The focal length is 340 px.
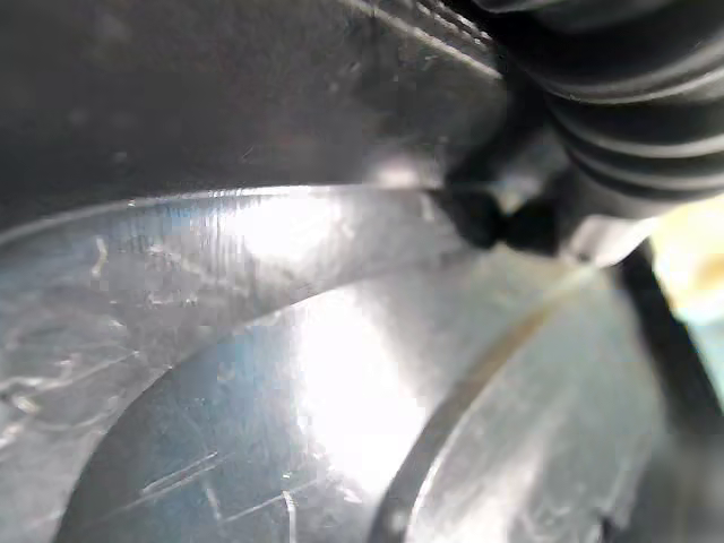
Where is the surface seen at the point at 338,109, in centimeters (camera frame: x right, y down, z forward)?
(-0.9, -4.4, 8.8)

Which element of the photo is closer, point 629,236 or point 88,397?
point 88,397

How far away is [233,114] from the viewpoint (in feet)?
0.27

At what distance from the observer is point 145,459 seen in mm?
70

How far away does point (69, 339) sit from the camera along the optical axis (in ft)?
0.21

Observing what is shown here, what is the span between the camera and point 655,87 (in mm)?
65

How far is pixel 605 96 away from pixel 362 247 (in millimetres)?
64

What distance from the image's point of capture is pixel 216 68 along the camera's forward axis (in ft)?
0.23

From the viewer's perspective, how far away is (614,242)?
0.10m

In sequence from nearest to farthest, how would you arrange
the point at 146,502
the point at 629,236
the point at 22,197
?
the point at 22,197 → the point at 146,502 → the point at 629,236

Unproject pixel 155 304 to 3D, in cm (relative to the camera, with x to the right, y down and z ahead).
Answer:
(-4.7, 0.5, 7.3)

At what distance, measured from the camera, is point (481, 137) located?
97 mm

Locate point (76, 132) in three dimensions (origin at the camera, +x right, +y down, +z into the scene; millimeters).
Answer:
(-52, -26, 59)

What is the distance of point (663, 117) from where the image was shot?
0.249ft

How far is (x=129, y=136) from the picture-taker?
6.9 cm

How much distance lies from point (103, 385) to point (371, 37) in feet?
0.28

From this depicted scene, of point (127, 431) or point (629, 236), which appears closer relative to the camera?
point (127, 431)

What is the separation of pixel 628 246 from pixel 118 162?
0.448ft

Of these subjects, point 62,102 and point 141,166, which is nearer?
point 62,102

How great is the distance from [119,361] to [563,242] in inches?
5.07

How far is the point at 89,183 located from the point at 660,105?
0.396 ft

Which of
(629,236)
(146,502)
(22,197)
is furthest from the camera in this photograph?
(629,236)

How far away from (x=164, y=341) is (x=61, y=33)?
56 mm
